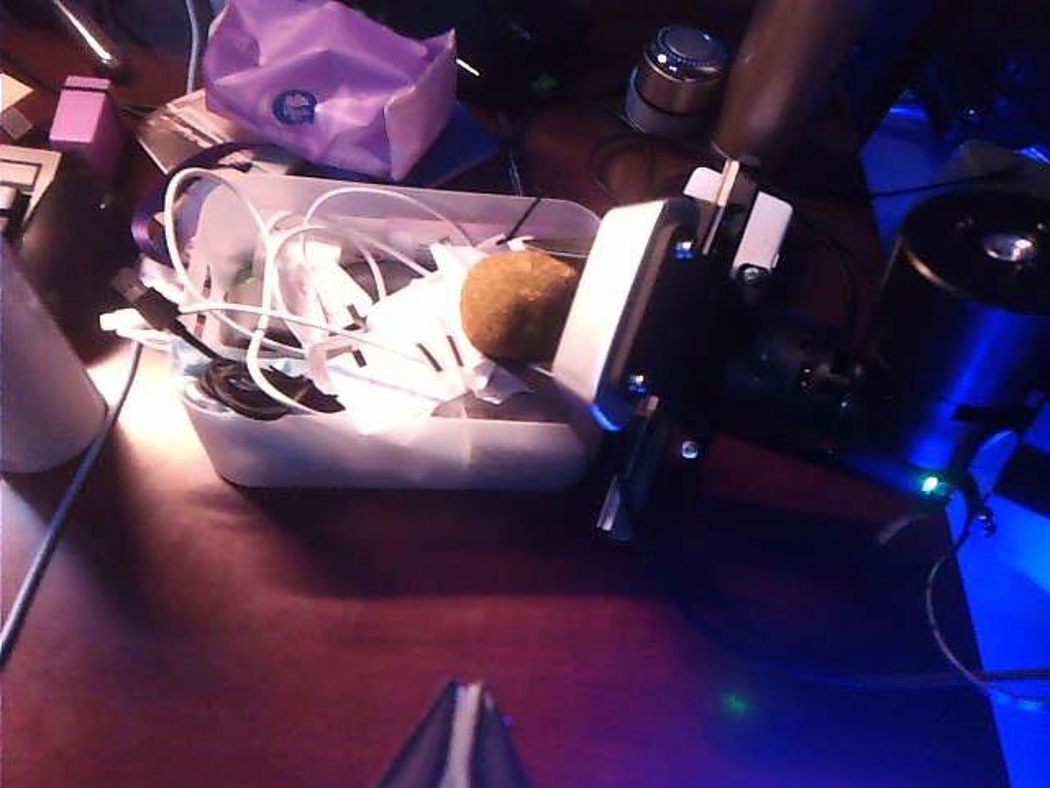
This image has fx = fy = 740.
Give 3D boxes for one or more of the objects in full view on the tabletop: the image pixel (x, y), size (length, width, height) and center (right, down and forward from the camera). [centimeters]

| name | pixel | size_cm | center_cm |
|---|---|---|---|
| pink box | [86, 122] | [5.7, 3.6, 3.7] | [-27.9, -16.8, 49.1] |

